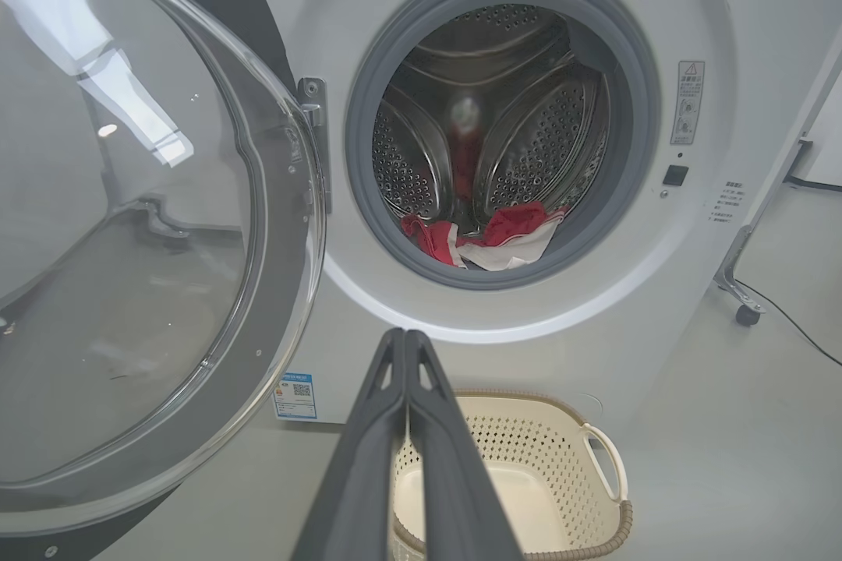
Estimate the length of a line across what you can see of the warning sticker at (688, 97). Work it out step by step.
Real size ~ 7.2 cm
Edges: (683, 144), (692, 61)
Size in pixels = sqrt((692 - 683)**2 + (144 - 61)**2) = 83 px
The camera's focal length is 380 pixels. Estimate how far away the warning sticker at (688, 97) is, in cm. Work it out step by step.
Depth = focal length * real size / size in pixels = 380 * 7.2 / 83 = 33.0 cm
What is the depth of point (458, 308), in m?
0.473
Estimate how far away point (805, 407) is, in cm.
74.2
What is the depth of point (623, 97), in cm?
36.6
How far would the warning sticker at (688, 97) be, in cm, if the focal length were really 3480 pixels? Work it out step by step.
Depth = focal length * real size / size in pixels = 3480 * 7.2 / 83 = 301.9 cm
